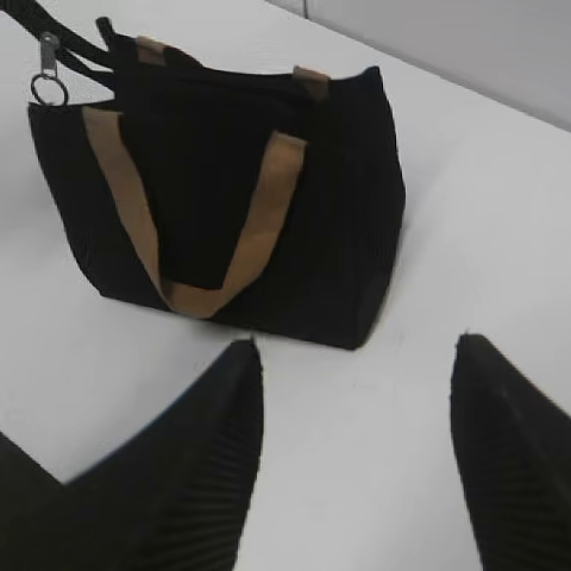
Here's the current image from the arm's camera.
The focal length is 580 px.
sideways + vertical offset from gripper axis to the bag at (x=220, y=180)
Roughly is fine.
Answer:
92mm to the left, 42mm down
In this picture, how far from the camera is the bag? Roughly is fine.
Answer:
roughly 405mm
